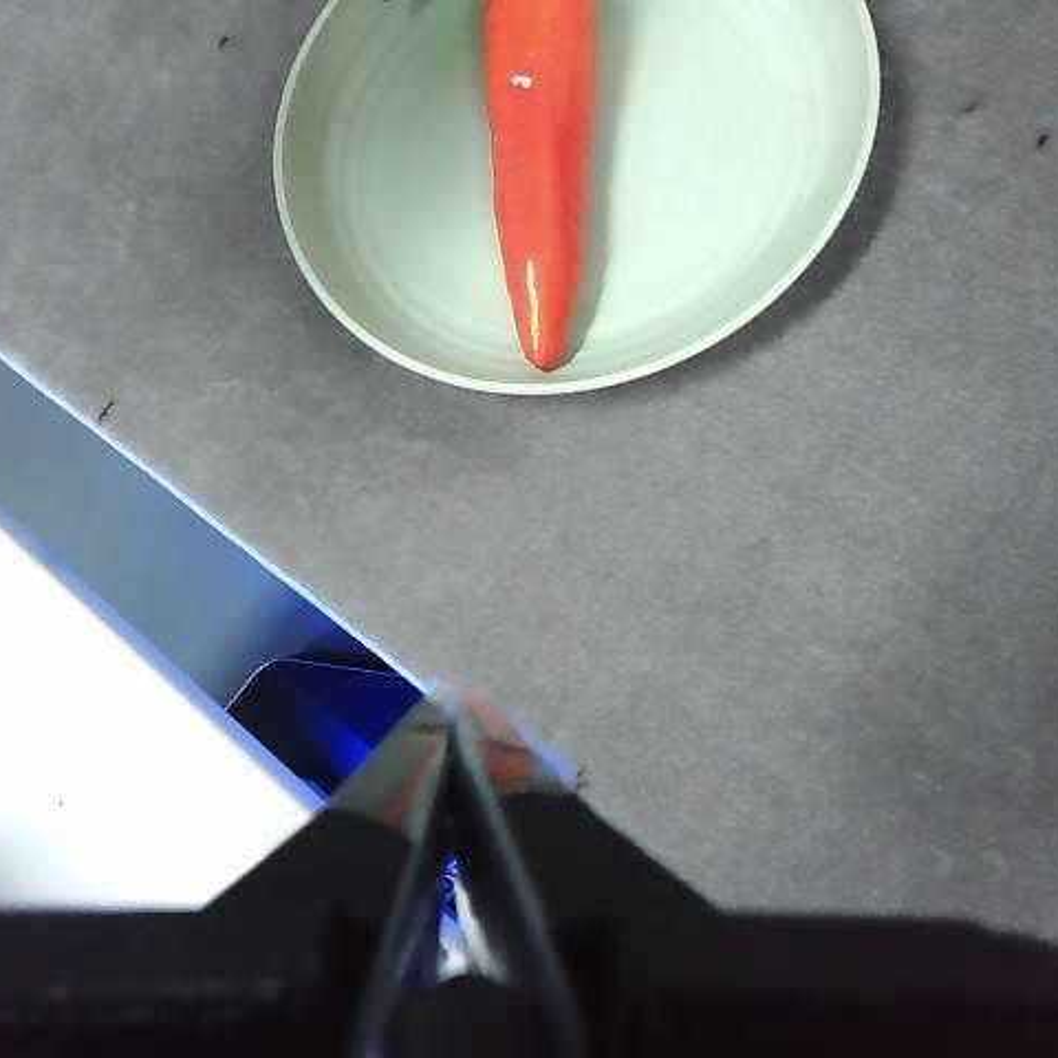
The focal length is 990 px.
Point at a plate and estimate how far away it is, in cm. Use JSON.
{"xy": [737, 104], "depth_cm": 33.6}
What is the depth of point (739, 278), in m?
0.315
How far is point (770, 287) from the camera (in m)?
0.298
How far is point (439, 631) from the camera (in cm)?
32.0
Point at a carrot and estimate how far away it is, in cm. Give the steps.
Pixel: (541, 42)
Endpoints: (494, 185), (585, 185)
Apparent size = 585 - 494 = 91 px
Real size ≈ 3.0 cm
Distance = focal length × real size / apparent size = 990 × 3.0 / 91 = 32.6 cm
